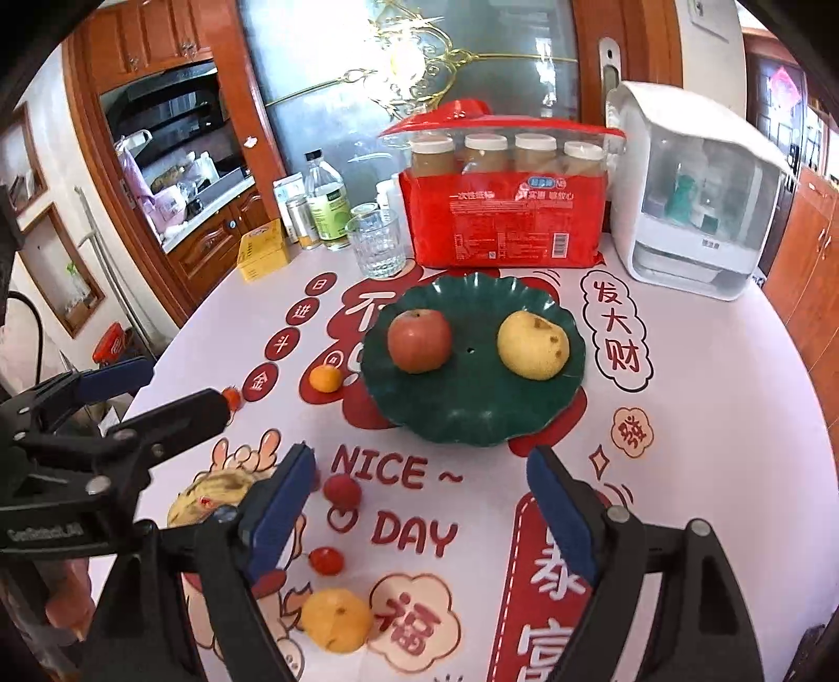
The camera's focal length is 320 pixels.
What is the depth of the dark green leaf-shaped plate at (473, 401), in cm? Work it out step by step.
Physical size ≈ 23.3 cm
Edge pixels: (363, 349), (583, 368)
Size in pixels = √((583 - 363)² + (368 - 349)²) = 221 px
Depth = focal length × physical size / size in pixels = 320 × 23.3 / 221 = 33.7 cm
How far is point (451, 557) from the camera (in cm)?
22.3
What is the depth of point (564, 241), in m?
0.396
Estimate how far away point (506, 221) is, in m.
0.386
